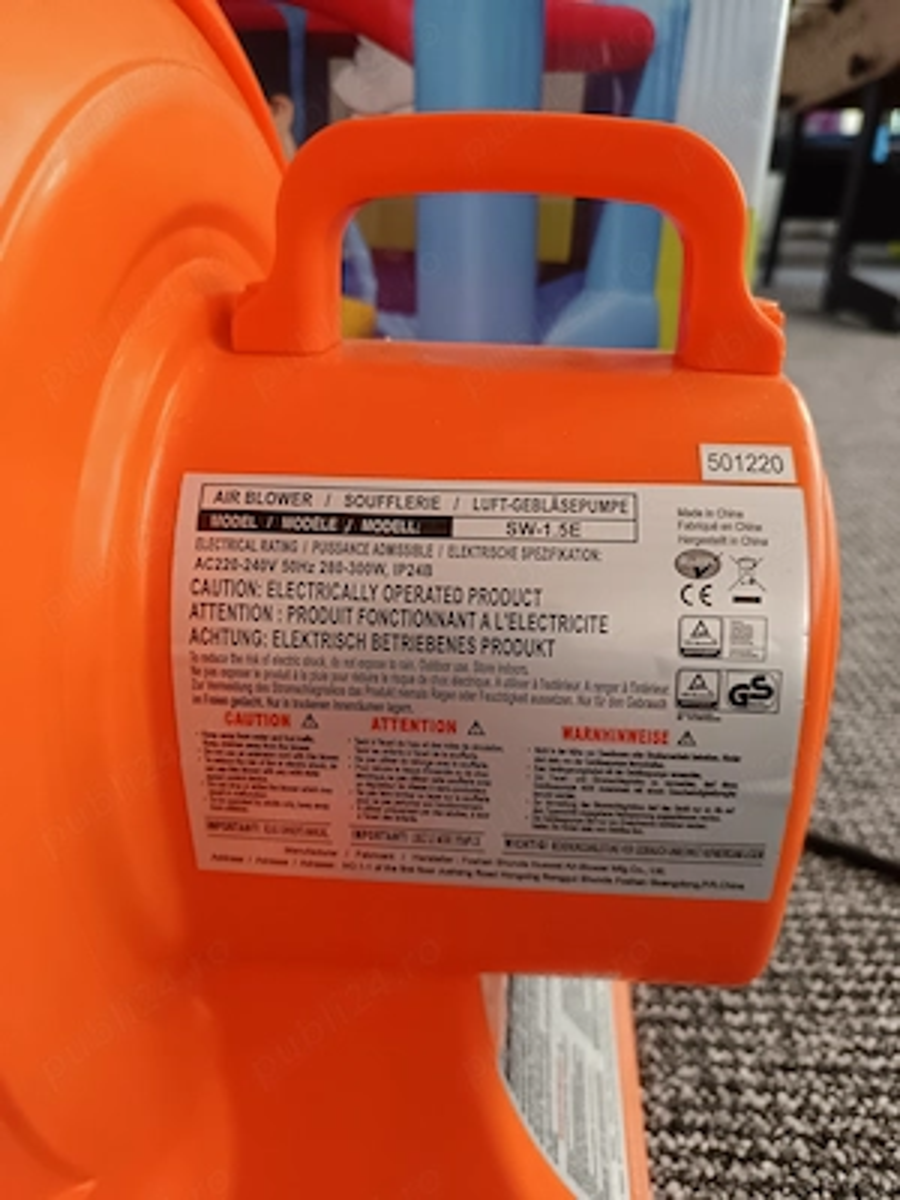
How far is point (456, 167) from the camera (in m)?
0.212
